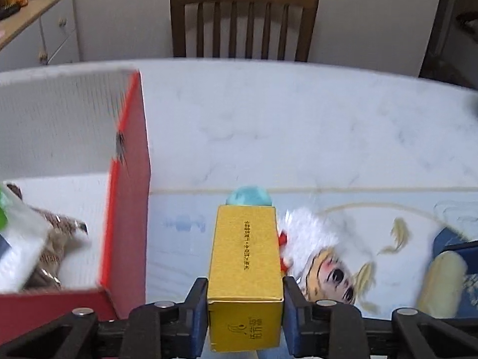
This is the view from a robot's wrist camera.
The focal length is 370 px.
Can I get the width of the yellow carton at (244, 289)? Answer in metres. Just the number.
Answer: 0.028
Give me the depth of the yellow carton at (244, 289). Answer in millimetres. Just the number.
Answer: 134
